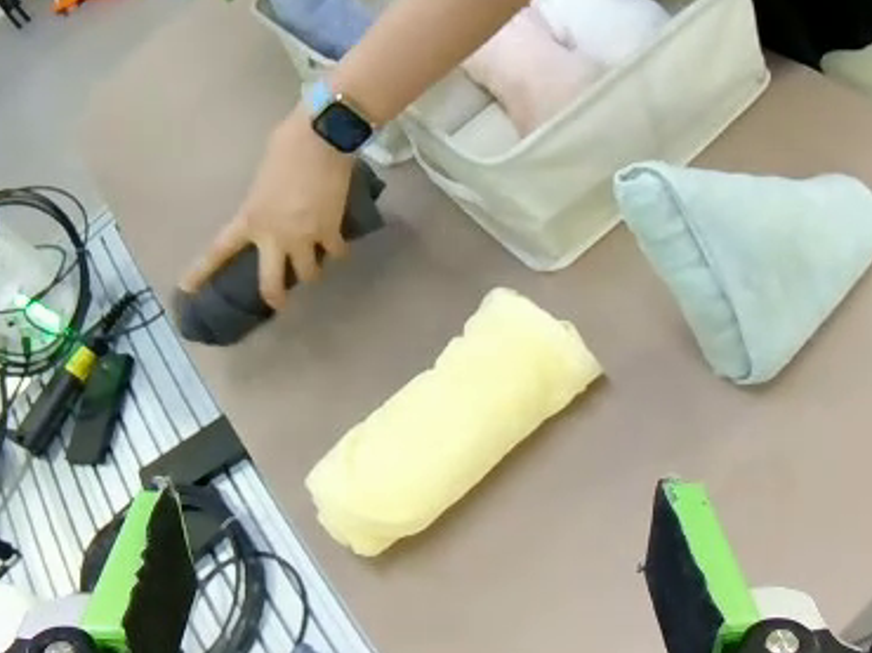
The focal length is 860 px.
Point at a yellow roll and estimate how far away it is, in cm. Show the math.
Location: (517, 364)
Opposite edges: (334, 537), (558, 321)
Size in pixels = √((558 − 334)² + (537 − 321)²) = 311 px
Physical size ≈ 21.9 cm
Distance = focal length × physical size ÷ size in pixels = 860 × 21.9 ÷ 311 = 60.6 cm
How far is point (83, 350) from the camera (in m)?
1.060
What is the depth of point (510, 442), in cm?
59.1
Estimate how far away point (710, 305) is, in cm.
51.2
